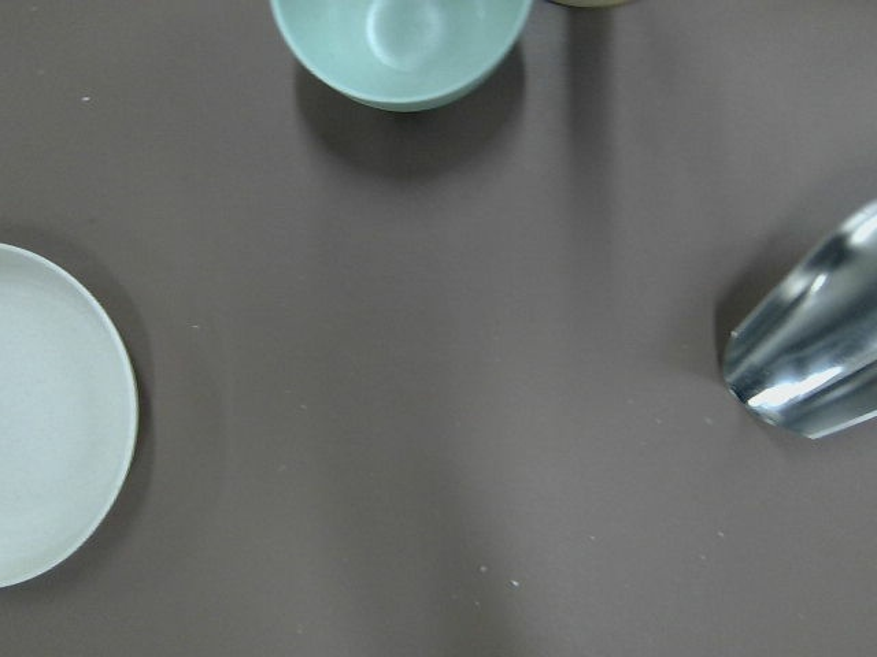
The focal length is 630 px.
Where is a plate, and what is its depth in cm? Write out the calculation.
Pixel: (55, 411)
Edge pixels: (69, 274), (69, 556)
Apparent span = 556 - 274 = 282 px
True span: about 16.2 cm
Distance = focal length * true span / apparent span = 630 * 16.2 / 282 = 36.2 cm
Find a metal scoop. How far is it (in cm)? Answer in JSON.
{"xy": [810, 348], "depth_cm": 33.2}
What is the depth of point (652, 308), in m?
0.36
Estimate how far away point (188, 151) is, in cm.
38.3
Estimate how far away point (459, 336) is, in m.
0.37
